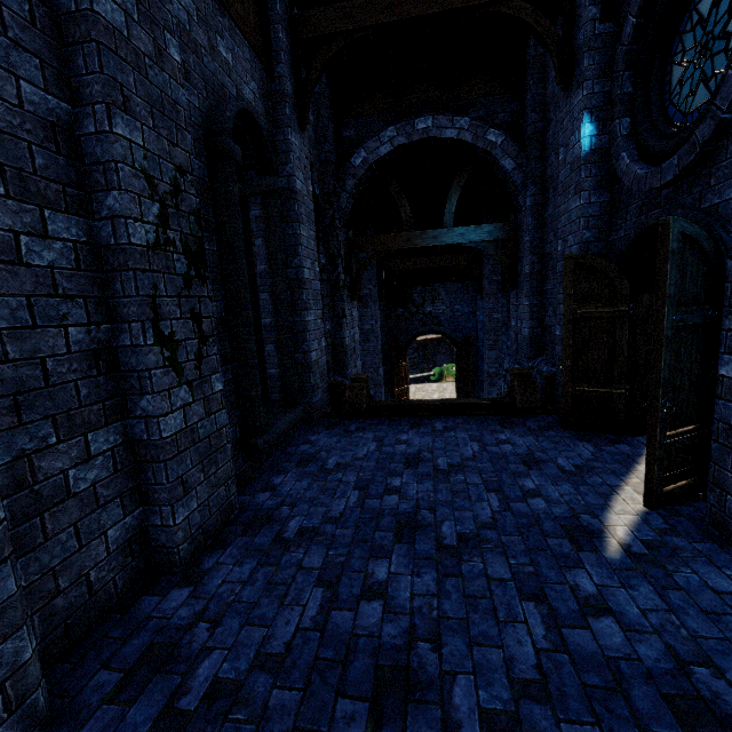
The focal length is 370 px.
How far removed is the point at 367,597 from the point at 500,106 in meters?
10.0

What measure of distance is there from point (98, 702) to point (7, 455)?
1481mm

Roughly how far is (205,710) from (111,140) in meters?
3.60

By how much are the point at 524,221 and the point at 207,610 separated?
927 centimetres

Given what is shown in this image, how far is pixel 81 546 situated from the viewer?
250 cm

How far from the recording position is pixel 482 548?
10.2ft

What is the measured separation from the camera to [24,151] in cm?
223

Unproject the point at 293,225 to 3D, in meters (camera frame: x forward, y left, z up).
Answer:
(6.24, 1.24, 2.39)

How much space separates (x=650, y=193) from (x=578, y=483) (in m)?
3.59

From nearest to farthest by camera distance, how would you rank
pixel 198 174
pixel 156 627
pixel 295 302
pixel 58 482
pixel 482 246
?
1. pixel 58 482
2. pixel 156 627
3. pixel 198 174
4. pixel 295 302
5. pixel 482 246

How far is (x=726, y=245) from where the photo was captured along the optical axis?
10.6 feet

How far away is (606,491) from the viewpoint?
3.88 m

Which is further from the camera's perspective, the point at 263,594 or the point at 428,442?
the point at 428,442

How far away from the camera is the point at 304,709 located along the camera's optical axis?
1947mm

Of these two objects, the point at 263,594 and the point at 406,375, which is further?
the point at 406,375

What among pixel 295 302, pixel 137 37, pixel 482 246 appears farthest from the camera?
pixel 482 246

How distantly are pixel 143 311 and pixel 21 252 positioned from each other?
737mm

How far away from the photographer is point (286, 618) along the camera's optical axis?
8.32 ft

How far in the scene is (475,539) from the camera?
128 inches

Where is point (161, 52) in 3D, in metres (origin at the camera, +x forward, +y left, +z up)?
(3.04, 1.70, 2.61)

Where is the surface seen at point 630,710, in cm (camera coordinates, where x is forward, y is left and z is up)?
(184, -133, -174)

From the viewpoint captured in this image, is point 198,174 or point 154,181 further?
point 198,174

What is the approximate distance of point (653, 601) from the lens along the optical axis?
248cm
